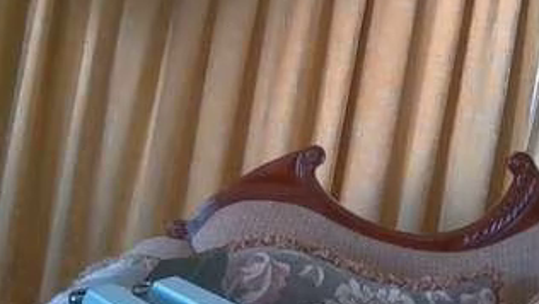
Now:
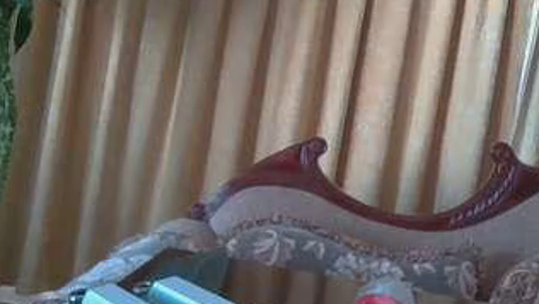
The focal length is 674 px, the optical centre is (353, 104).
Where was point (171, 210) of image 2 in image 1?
[150, 228]
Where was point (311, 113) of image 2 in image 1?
[305, 119]
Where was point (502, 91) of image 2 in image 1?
[515, 95]
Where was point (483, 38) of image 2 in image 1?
[495, 37]
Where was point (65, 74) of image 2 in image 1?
[33, 73]
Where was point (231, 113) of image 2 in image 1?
[217, 118]
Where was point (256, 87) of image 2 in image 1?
[245, 90]
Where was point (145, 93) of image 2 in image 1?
[123, 95]
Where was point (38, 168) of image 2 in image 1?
[2, 177]
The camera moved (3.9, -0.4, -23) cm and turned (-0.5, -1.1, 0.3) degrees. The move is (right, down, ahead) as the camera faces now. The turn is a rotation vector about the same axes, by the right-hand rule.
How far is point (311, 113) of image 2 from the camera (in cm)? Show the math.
Same point in image 1: (305, 119)
Lens distortion: small
Corrected for the turn = (305, 119) rotated by (0.5, 1.1, -0.3) degrees = (318, 113)
Parallax in x = 318 - 311 = 7 px, too small to triangulate
Depth by eye: about 257.1 cm
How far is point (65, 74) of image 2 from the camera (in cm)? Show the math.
Same point in image 1: (33, 73)
Lens distortion: small
Corrected for the turn = (33, 73) rotated by (0.5, 1.1, -0.3) degrees = (48, 69)
Parallax in x = 48 - 65 = -17 px
Pixels from centre = 48 - 353 = -305 px
Depth = (focal length * move right - pixels from centre * move ahead) / parallax = (674 * 3.9 - (-305) * (-23)) / (-17) = (2628.6 - 7015) / (-17) = -4386.4 / (-17) = 258.0 cm
